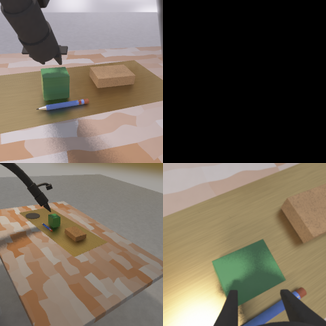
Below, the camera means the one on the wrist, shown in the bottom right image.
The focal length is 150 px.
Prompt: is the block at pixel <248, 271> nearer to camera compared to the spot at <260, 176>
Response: yes

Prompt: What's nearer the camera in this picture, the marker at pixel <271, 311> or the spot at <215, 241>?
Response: It's the marker at pixel <271, 311>.

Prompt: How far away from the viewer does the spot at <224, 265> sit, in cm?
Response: Roughly 16.1 cm.

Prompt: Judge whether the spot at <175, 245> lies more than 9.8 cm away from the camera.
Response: yes

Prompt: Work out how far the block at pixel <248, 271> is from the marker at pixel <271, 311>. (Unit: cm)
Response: It comes to 8.2 cm.

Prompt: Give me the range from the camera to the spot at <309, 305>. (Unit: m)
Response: It's about 0.229 m away.

